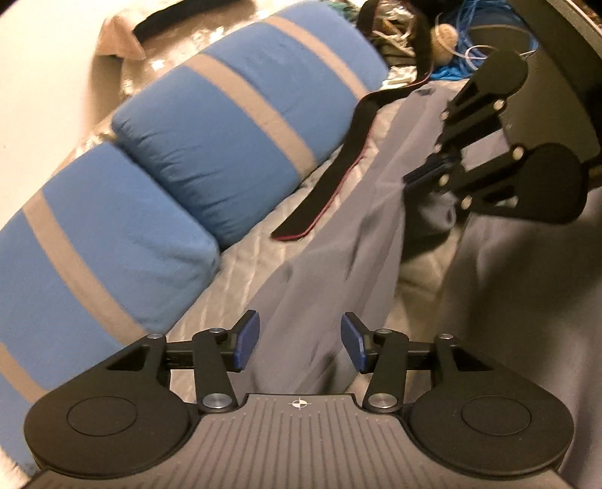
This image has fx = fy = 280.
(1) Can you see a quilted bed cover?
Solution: Yes.
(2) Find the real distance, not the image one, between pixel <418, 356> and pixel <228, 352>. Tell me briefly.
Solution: Around 0.068 m.
